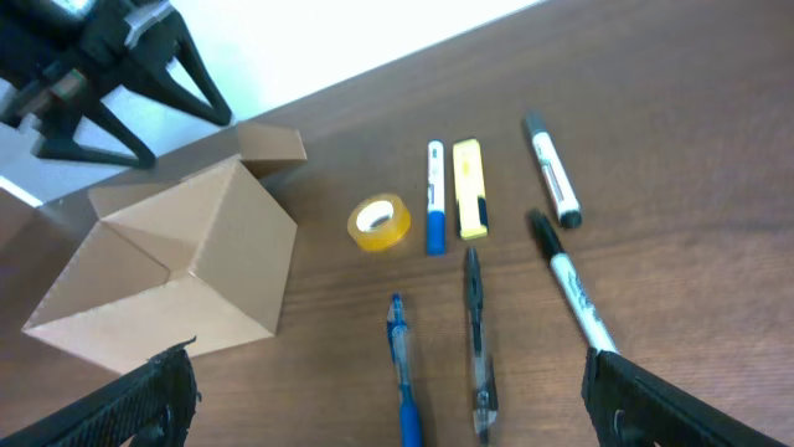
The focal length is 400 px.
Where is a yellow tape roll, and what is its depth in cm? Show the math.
Pixel: (379, 222)
Endpoints: (354, 238), (404, 206)
Apparent span = √((404 - 354)² + (238 - 206)²) = 59 px
Real span ≈ 5.4 cm
Distance = focal length × real span / apparent span = 400 × 5.4 / 59 = 36.6 cm
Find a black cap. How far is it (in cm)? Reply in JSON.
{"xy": [544, 234], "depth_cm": 29.6}
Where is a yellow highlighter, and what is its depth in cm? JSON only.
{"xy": [467, 160], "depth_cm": 37.3}
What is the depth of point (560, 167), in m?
0.324
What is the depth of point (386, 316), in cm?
31.9
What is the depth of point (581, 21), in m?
0.467
